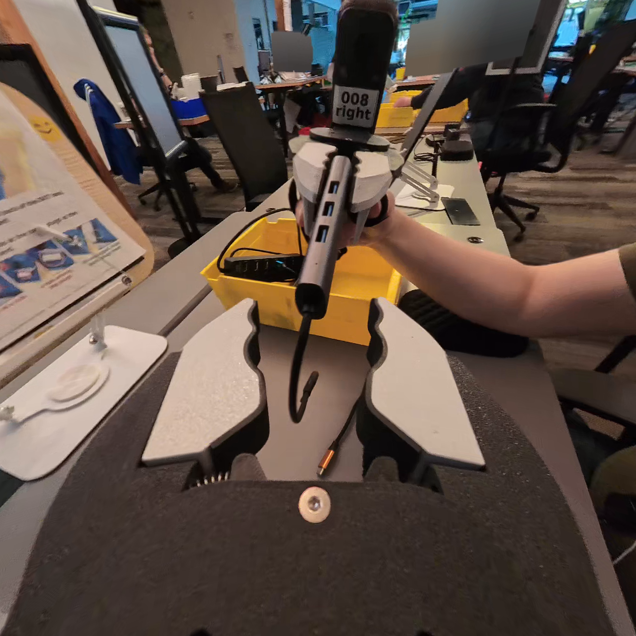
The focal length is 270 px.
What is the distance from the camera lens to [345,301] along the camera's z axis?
1.149 ft

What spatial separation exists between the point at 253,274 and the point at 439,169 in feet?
3.433

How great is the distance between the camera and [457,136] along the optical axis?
52.22 inches

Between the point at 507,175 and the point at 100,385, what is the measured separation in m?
3.764

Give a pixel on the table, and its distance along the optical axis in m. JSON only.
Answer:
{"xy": [520, 384], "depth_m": 0.349}

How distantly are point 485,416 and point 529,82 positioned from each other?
2292 millimetres

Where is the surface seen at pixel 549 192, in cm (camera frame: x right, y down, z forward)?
(212.2, -115.1, 245.1)

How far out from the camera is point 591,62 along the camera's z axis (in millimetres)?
1508

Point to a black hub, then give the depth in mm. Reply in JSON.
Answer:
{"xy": [265, 266], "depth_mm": 461}

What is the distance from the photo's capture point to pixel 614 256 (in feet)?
0.966

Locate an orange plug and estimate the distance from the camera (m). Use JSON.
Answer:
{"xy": [326, 461], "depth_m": 0.287}

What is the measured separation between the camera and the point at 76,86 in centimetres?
230.0

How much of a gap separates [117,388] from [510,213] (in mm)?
2502

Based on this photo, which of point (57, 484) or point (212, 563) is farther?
point (57, 484)

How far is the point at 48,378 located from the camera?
1.330 ft

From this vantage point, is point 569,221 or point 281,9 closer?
point 569,221

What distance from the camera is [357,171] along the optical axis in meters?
0.177

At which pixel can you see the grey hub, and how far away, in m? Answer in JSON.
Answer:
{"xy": [323, 237], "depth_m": 0.133}

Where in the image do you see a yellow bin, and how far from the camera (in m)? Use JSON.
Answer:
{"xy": [344, 320], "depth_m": 0.380}

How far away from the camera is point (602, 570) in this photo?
0.221 meters

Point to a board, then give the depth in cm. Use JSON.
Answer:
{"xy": [51, 261], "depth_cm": 29.2}

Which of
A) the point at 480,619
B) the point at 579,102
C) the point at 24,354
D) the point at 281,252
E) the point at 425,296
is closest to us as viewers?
the point at 480,619

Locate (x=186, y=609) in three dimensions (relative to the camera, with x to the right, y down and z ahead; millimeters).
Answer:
(-19, 41, 38)
